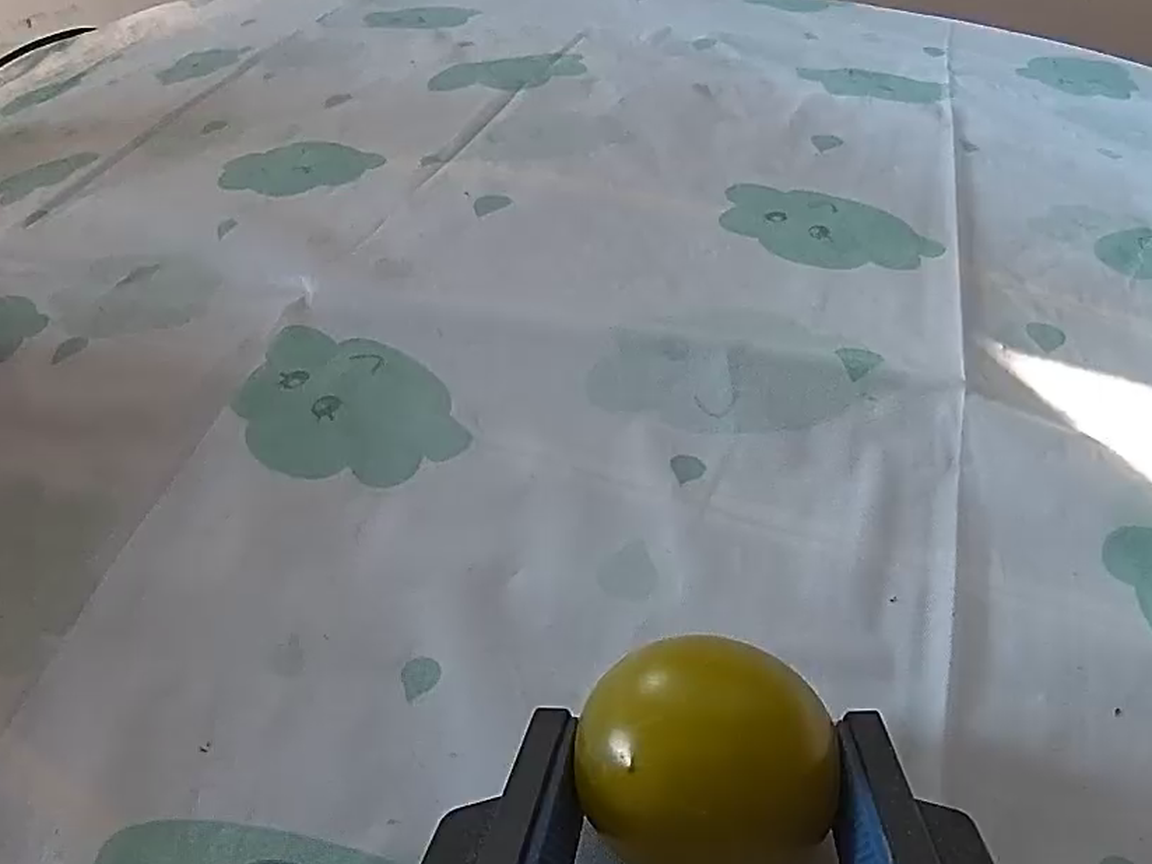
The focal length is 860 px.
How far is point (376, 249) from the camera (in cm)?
22.8
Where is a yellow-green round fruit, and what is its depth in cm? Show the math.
Position in the image: (705, 743)
Opposite edges: (575, 765), (838, 765)
Size in pixels = 838 - 575 = 263 px
Real size ≈ 3.4 cm
Depth = focal length × real size / size in pixels = 860 × 3.4 / 263 = 11.1 cm
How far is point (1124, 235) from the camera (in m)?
0.25
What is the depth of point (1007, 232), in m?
0.25
